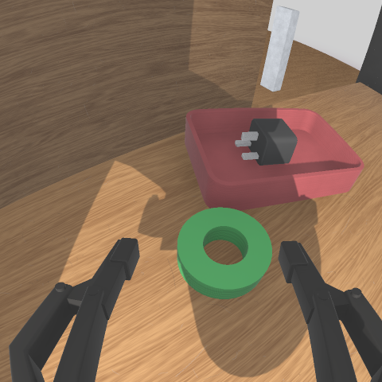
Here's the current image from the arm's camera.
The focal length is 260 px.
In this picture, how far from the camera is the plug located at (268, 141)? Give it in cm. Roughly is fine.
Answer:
24
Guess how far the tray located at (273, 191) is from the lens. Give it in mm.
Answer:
214
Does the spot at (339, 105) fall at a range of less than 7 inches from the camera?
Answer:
no
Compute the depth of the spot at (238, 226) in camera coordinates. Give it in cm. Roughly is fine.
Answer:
19
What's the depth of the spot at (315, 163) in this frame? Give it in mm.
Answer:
273
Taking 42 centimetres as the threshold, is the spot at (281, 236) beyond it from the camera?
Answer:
no
